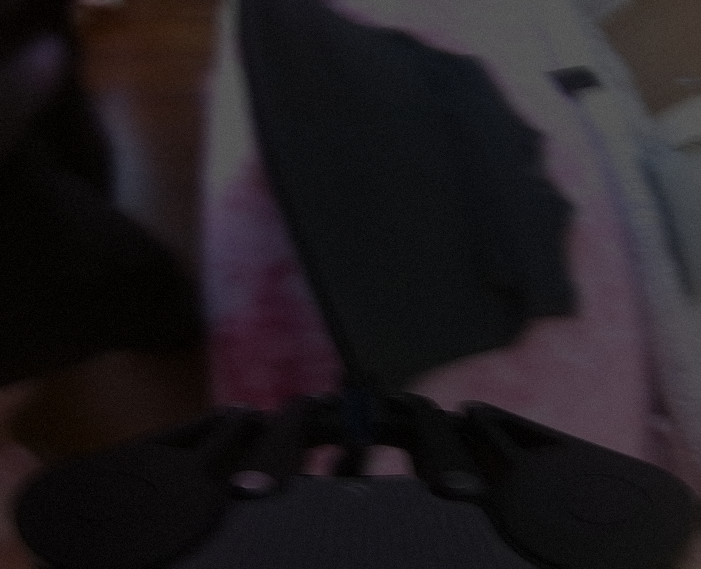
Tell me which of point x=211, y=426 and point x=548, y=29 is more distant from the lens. point x=548, y=29
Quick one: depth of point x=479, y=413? about 8.4 cm
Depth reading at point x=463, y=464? about 6.0 cm
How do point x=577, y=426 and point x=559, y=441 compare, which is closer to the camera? point x=559, y=441
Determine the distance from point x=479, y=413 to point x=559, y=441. about 2.5 cm
